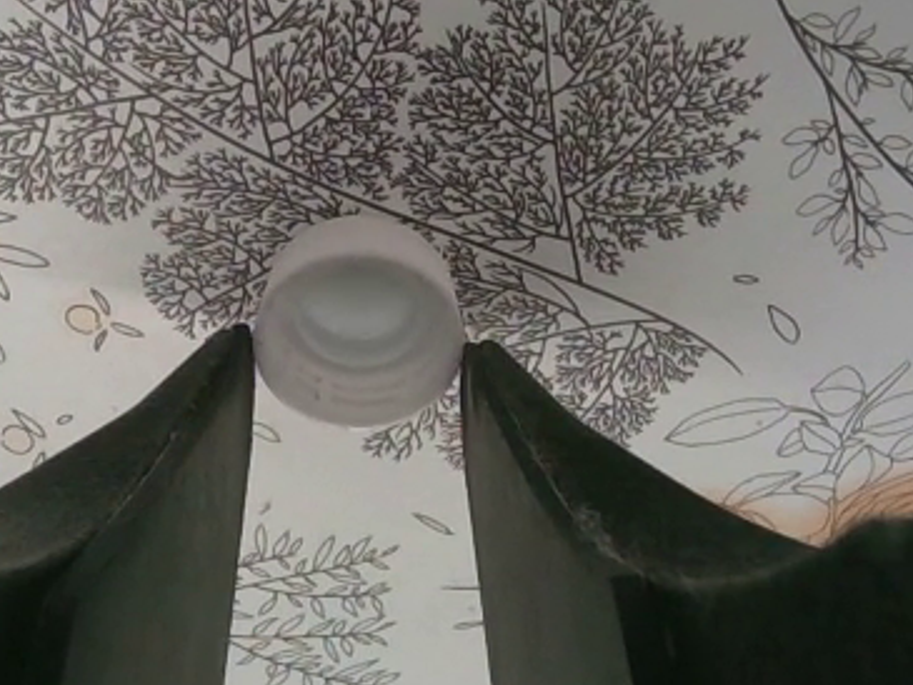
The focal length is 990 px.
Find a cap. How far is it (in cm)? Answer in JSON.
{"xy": [358, 321], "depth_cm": 13.8}
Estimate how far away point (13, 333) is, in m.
0.16
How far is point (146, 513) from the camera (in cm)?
8.0
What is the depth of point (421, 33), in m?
0.14
